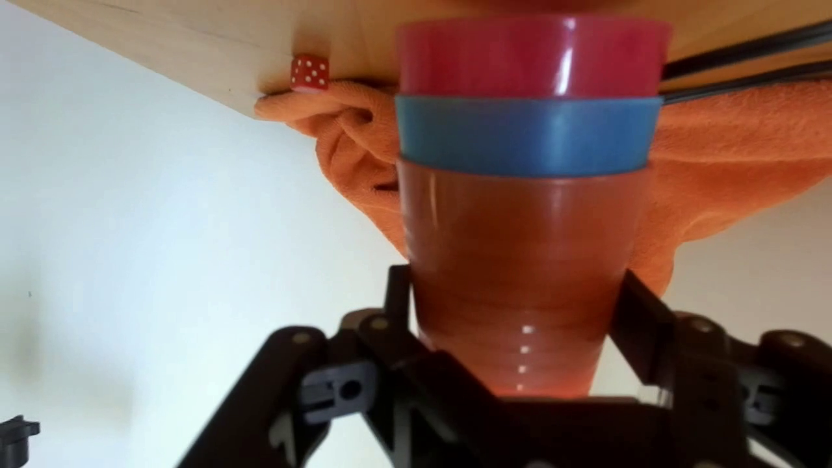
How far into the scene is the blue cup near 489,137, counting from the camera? 10.9 centimetres
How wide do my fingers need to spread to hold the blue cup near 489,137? 1.8 centimetres
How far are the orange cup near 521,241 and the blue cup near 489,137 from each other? 2.7 centimetres
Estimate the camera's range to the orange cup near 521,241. 11.8 centimetres
